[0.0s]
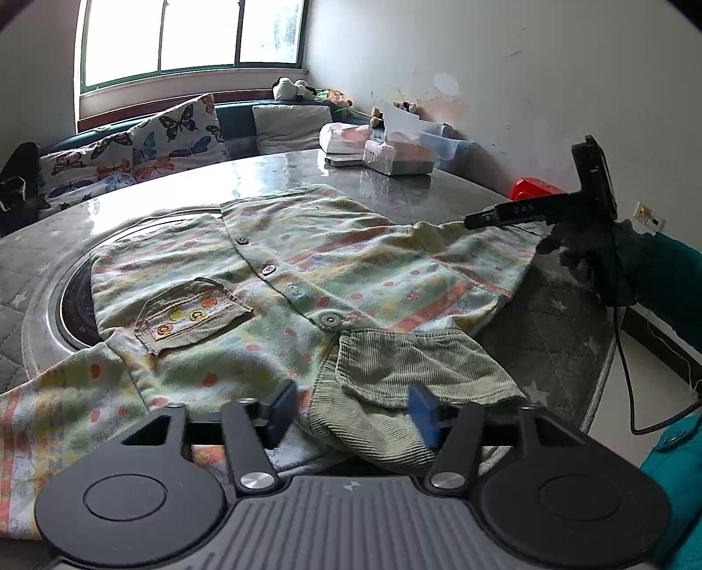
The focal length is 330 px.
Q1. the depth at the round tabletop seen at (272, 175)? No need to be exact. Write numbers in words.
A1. Fifty-two centimetres

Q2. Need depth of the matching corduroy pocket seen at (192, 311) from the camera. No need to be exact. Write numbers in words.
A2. Twenty-three centimetres

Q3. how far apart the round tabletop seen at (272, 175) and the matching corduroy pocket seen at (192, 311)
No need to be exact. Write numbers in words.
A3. Thirty-seven centimetres

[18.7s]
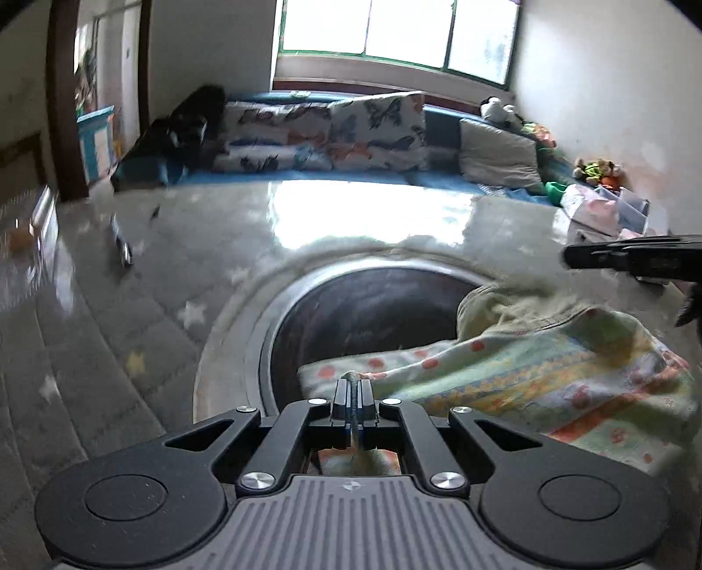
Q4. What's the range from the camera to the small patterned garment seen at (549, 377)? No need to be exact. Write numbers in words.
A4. Seventeen centimetres

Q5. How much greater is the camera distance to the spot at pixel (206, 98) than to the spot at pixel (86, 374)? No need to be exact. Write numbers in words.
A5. One hundred fourteen centimetres

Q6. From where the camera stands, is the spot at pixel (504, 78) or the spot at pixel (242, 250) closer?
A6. The spot at pixel (242, 250)

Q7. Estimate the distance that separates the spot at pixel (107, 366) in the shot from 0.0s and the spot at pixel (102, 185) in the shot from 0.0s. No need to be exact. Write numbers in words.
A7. One hundred sixty-five centimetres

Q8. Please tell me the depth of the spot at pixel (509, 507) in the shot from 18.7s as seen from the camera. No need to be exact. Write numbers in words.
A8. Five centimetres

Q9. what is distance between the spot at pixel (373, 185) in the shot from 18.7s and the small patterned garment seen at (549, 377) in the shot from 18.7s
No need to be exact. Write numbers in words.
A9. Thirty-nine centimetres

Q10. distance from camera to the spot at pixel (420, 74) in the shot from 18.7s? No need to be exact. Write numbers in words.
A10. Two hundred five centimetres

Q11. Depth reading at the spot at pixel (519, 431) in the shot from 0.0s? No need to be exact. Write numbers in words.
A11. Eight centimetres

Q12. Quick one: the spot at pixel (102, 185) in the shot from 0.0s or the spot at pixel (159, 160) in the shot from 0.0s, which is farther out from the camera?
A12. The spot at pixel (159, 160) in the shot from 0.0s

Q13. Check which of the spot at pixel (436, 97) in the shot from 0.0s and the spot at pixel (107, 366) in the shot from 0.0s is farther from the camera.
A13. The spot at pixel (436, 97) in the shot from 0.0s

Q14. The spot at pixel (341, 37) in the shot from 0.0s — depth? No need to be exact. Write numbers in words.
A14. Two hundred four centimetres

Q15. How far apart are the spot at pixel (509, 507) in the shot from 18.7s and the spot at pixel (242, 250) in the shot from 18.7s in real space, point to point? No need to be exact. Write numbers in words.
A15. Thirty centimetres

